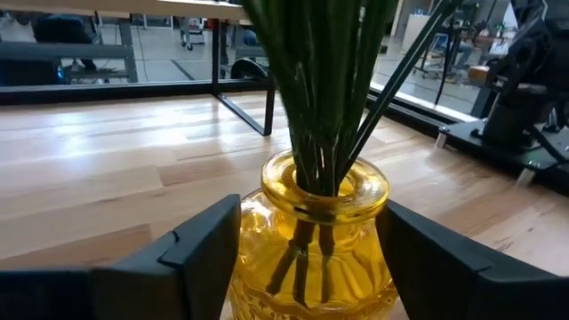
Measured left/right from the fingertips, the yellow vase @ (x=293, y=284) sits 8 mm to the left.
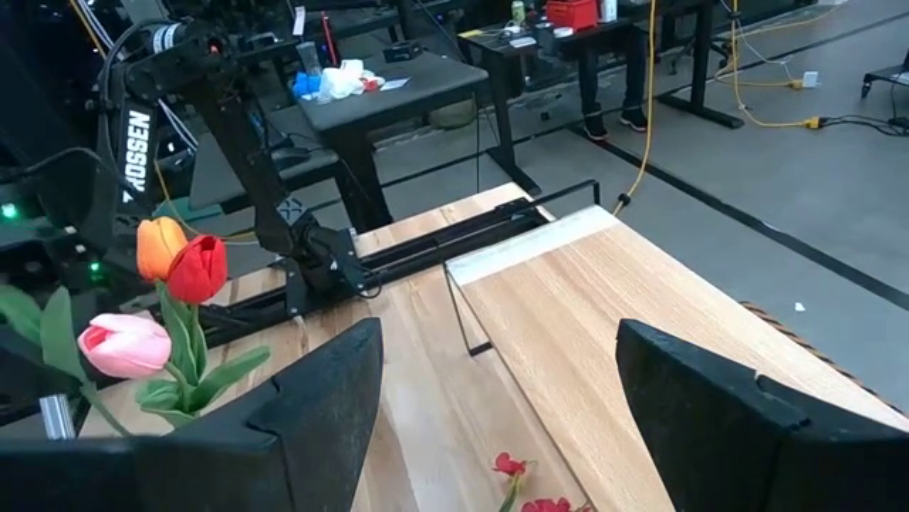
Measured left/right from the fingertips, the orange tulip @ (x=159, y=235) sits 212 mm to the left.
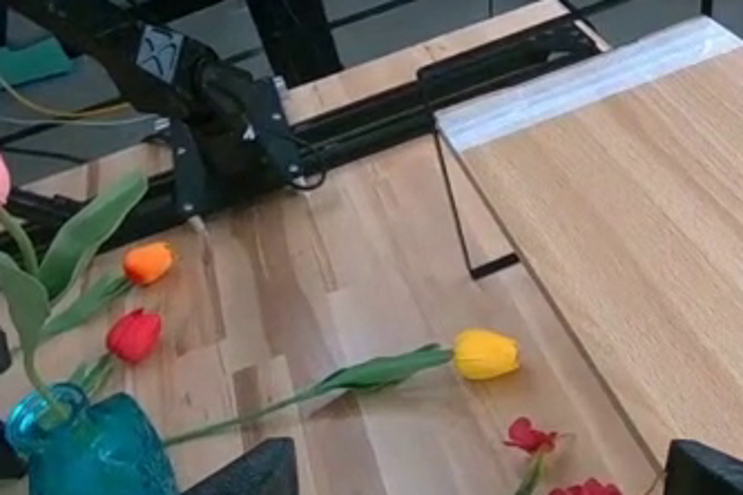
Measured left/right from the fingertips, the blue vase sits 196 mm to the left.
